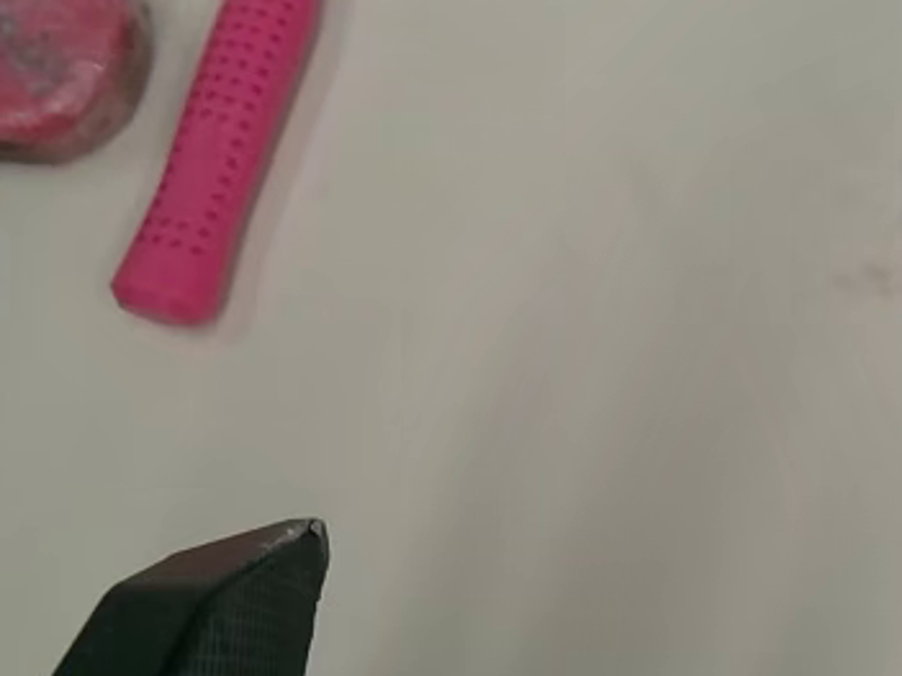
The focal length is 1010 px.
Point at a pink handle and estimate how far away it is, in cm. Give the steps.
Location: (173, 273)
Edges: (186, 109), (272, 143)
Span in pixels = √((272 − 186)² + (143 − 109)²) = 92 px
Physical span ≈ 2.1 cm
Distance from the camera = focal length × physical span ÷ span in pixels = 1010 × 2.1 ÷ 92 = 23.1 cm
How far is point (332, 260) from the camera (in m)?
0.25
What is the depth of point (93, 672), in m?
0.07
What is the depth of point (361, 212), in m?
0.25
